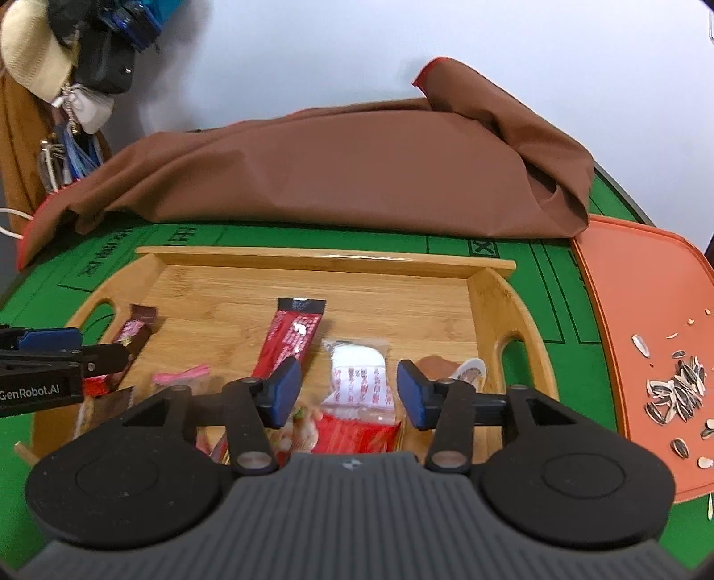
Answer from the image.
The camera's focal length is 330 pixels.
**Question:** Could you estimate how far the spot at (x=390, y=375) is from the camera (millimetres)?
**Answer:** around 211 millimetres

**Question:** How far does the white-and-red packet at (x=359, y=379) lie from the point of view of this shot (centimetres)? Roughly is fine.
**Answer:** around 19 centimetres

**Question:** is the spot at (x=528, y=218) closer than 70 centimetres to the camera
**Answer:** yes

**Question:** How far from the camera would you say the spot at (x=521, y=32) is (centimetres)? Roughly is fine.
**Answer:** around 54 centimetres

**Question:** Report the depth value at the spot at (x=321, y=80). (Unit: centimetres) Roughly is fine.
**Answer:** around 73 centimetres

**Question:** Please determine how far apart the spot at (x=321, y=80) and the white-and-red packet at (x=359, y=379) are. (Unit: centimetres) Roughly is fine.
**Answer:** around 79 centimetres

